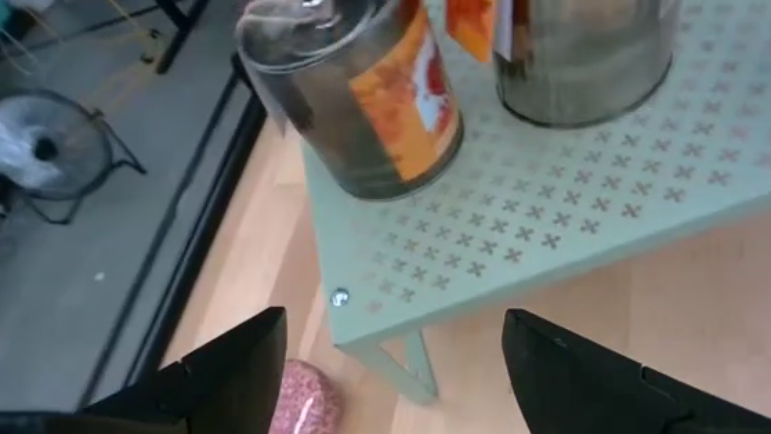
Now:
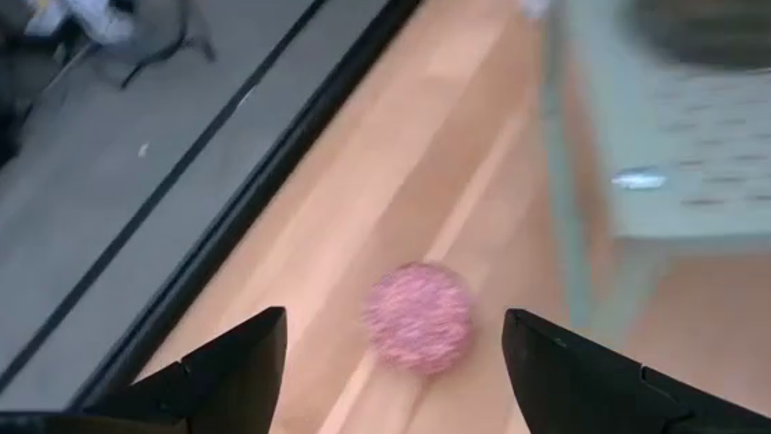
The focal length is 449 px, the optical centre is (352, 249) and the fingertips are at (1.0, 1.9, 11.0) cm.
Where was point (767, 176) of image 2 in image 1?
[410, 278]
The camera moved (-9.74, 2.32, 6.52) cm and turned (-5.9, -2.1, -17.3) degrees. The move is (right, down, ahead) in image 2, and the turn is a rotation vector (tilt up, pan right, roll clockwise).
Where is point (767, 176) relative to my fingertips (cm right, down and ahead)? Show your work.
Match in image 1: (410, 278)
Lens distortion: small
With the camera's turn undone = (410, 278) rotated by (5.9, 2.1, 17.3) degrees = (422, 251)
Disparity in x = 422 − 767 = -345 px
Pixels from centre = 422 − 352 = 70 px
Depth = (focal length × move right − pixels from centre × move ahead) ÷ disparity = (449 × (-9.74) − 70 × 6.52) ÷ (-345) = (-4373.26 − 456.4) ÷ (-345) = -4829.66 ÷ (-345) = 14.0 cm
Right of the camera ≈ 13.1 cm
Down from the camera ≈ -2.3 cm
Offset = (right, down, depth) − fingertips = (13.1, -2.3, 14.0) − (1.0, 1.9, 11.0) = (12.1, -4.2, 3.0) cm
Between the fingers? no
